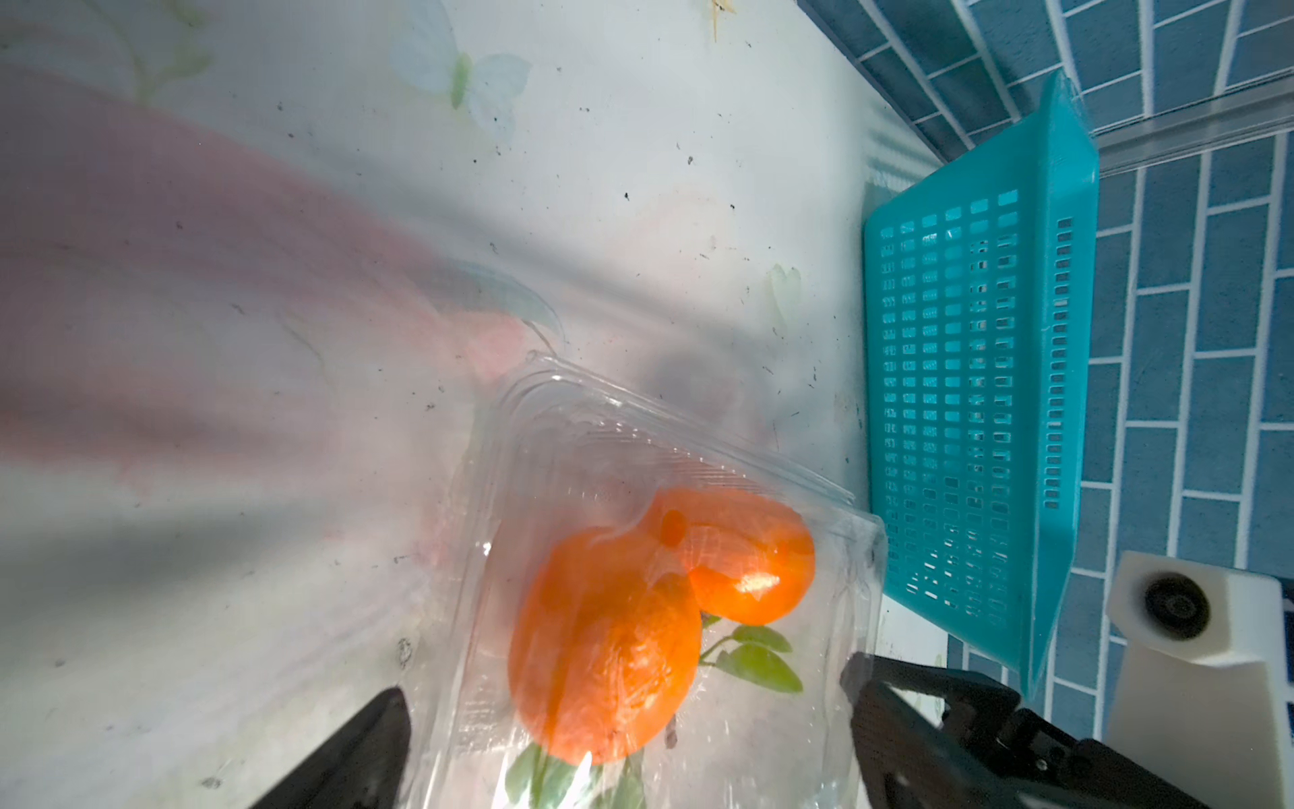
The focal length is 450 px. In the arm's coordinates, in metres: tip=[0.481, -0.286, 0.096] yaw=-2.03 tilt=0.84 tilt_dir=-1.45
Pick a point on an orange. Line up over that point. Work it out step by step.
Orange: at (604, 652)
Where the gripper would land: (476, 586)
Error right in the image ≈ 0.017 m
Error up in the image ≈ -0.009 m
Image right, in the arm's axes = (cos(yaw), sin(yaw)) = (cos(-2.03), sin(-2.03)) = (-0.443, -0.896)
Image up, in the arm's axes = (-sin(yaw), cos(yaw)) = (0.896, -0.443)
Move = error right * image right + error up * image up = 0.017 * (-0.443, -0.896) + (-0.009) * (0.896, -0.443) = (-0.016, -0.011) m
Goal = tip + move = (0.481, -0.286) + (-0.016, -0.011) = (0.465, -0.297) m
Length of the move = sqrt((-0.016)^2 + (-0.011)^2) = 0.019 m
Already lined up (within 0.02 m)? 0.019 < 0.02, so yes
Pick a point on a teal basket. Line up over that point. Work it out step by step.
Teal basket: at (981, 245)
Where the gripper would land: (476, 586)
Error right in the image ≈ 0.277 m
Error up in the image ≈ 0.145 m
Image right, in the arm's axes = (cos(yaw), sin(yaw)) = (cos(-2.03), sin(-2.03)) = (-0.443, -0.896)
Image up, in the arm's axes = (-sin(yaw), cos(yaw)) = (0.896, -0.443)
Move = error right * image right + error up * image up = 0.277 * (-0.443, -0.896) + 0.145 * (0.896, -0.443) = (0.007, -0.312) m
Goal = tip + move = (0.481, -0.286) + (0.007, -0.312) = (0.488, -0.598) m
Length of the move = sqrt(0.007^2 + (-0.312)^2) = 0.312 m
Already lined up (within 0.02 m)? 0.312 >= 0.02, so no
